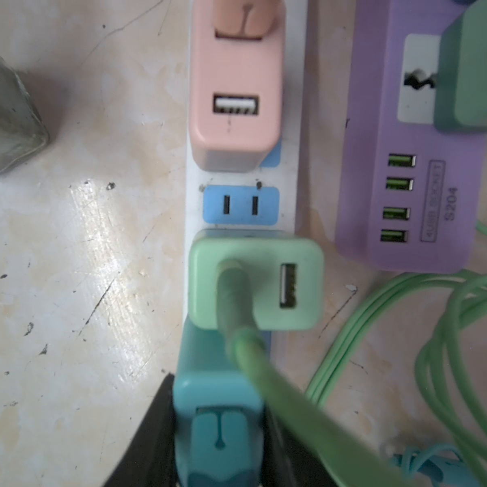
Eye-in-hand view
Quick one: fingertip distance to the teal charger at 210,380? 27 mm
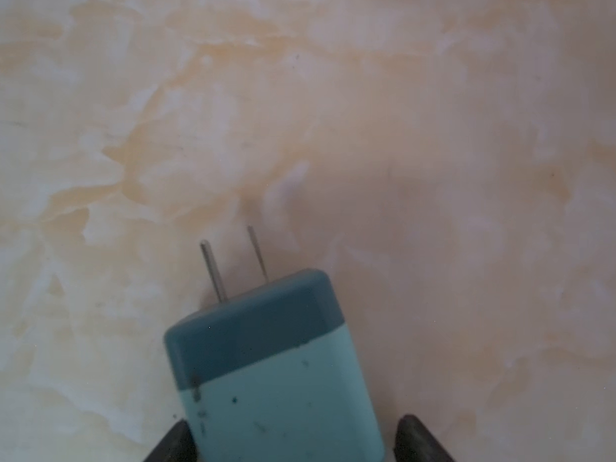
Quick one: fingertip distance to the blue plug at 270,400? 28 mm
